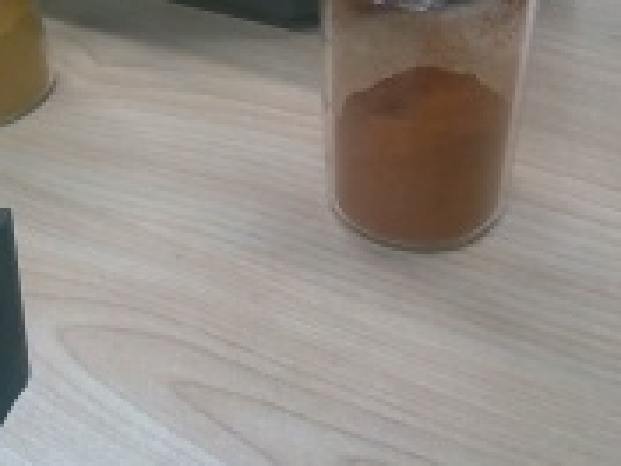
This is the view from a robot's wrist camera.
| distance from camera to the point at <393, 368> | 0.23 m. |
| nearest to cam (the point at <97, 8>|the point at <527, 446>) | The point at <527, 446>. |
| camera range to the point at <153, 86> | 0.35 m. |
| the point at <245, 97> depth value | 0.34 m. |
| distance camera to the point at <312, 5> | 0.37 m. |
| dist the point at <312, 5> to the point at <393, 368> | 0.21 m. |
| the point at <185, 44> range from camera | 0.37 m. |
